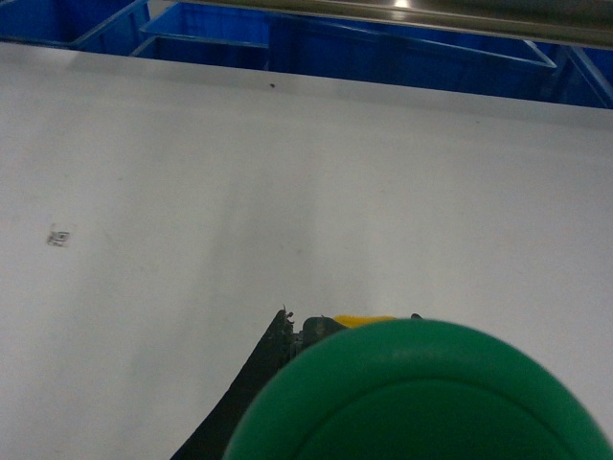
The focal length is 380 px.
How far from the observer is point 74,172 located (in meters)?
0.31

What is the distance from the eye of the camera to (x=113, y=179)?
305 millimetres

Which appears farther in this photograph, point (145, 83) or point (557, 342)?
point (145, 83)

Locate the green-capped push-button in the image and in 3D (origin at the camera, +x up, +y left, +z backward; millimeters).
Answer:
(421, 393), at (-23, -16, -56)

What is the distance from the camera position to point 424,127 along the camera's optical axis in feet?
1.21

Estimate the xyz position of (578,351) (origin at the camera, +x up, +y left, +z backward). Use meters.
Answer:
(-0.073, -0.173, -0.247)

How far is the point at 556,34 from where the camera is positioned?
0.32 m

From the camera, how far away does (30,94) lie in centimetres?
36.0

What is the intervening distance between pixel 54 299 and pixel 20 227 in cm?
7.1

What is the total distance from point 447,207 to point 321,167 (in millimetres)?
109

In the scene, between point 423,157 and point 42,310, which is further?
point 423,157

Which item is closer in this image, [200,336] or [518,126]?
[200,336]

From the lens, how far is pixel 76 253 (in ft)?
0.86

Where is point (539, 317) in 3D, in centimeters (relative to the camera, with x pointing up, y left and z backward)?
(-5.4, -15.4, -25.9)

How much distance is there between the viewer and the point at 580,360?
244mm

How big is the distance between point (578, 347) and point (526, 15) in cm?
26.8

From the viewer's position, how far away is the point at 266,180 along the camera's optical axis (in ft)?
1.03

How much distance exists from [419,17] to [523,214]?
0.18 metres
